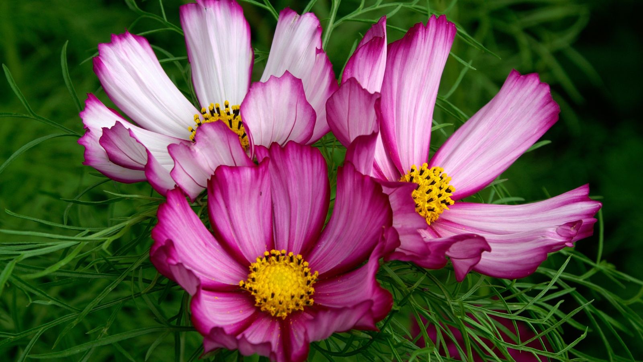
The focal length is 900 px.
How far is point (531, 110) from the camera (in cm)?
23.6
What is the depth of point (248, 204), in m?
0.208
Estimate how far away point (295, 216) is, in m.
0.215
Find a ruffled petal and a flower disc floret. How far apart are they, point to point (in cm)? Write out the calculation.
Ruffled petal: pixel (525, 214), depth ≈ 23.1 cm
Flower disc floret: pixel (280, 282), depth ≈ 20.7 cm
Difference in the image plane ≈ 6.3 cm
Depth difference = 23.1 - 20.7 = 2.4 cm
Straight-line distance = √(difference in the image plane² + depth difference²) = √(6.3² + 2.4²) = 6.7 cm
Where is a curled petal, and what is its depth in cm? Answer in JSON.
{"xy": [413, 90], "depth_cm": 23.6}
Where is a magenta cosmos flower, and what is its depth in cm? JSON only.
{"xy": [458, 162], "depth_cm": 24.8}
